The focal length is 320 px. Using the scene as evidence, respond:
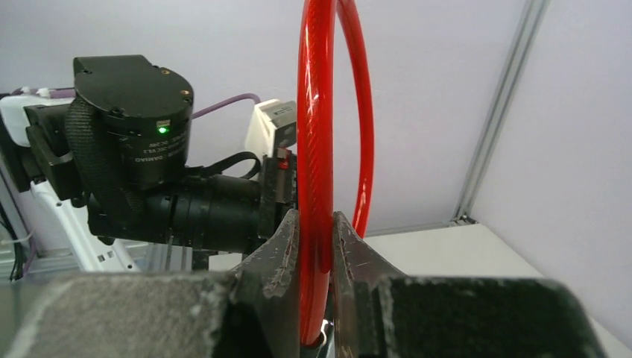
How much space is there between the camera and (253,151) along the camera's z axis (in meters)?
0.283

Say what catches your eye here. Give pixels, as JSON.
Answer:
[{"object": "cable", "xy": [316, 133]}]

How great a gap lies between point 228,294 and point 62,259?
30.16 inches

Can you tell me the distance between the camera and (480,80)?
2.410 feet

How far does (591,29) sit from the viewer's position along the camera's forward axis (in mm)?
586

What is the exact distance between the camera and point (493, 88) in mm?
757

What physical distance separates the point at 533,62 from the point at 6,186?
105.0 cm

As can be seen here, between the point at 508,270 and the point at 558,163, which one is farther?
the point at 508,270

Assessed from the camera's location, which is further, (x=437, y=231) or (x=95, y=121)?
(x=437, y=231)

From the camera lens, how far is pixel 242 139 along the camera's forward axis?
2.104 ft

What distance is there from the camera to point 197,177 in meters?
0.222

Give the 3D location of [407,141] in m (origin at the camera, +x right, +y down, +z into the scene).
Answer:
(0.209, -0.090, 0.758)

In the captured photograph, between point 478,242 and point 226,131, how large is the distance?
2.115 feet

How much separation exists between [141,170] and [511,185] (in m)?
0.816

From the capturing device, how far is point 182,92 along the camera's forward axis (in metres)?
0.176

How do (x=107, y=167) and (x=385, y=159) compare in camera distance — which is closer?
(x=107, y=167)

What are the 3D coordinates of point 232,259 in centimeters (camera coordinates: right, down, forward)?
(-17.9, 16.5, 66.2)

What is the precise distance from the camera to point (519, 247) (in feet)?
2.487
